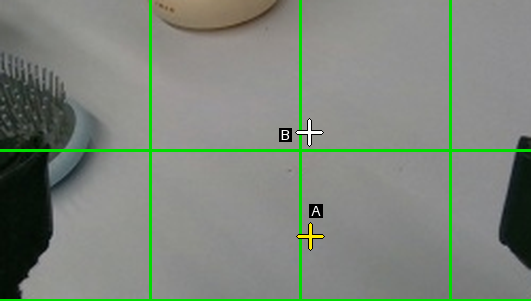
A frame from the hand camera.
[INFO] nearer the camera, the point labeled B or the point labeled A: point labeled A
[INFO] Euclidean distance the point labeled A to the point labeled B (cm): 6
